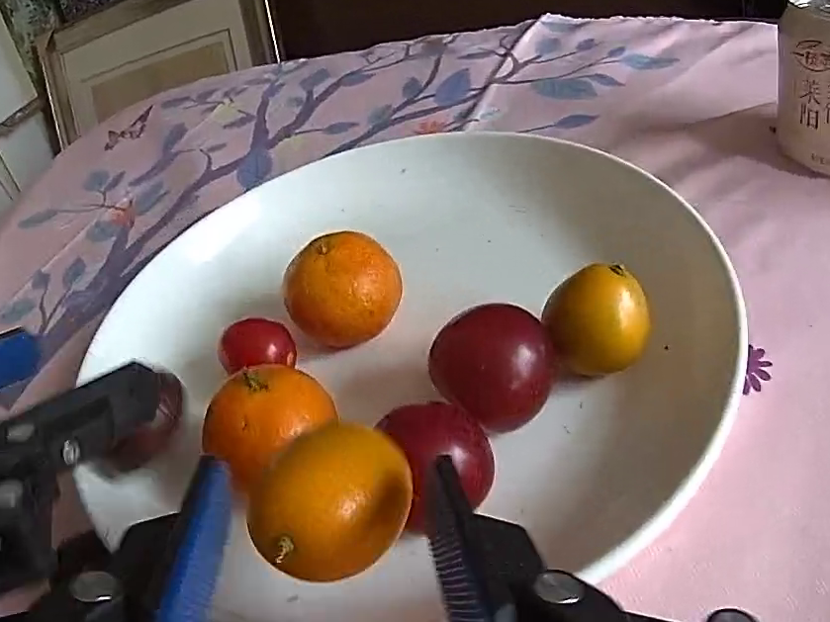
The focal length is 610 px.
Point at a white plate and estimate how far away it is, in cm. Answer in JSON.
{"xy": [476, 214], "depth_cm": 28.8}
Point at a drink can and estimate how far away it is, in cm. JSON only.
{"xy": [811, 71], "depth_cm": 21.1}
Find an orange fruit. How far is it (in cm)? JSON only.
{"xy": [344, 281], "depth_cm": 22.6}
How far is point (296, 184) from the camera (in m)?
0.318
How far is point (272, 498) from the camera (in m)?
0.117
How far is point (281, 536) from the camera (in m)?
0.114
